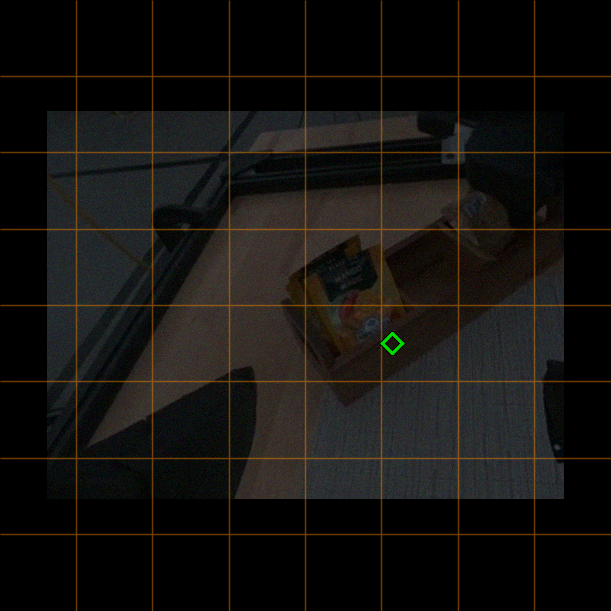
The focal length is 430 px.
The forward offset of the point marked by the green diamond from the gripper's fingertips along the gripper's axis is 192mm.
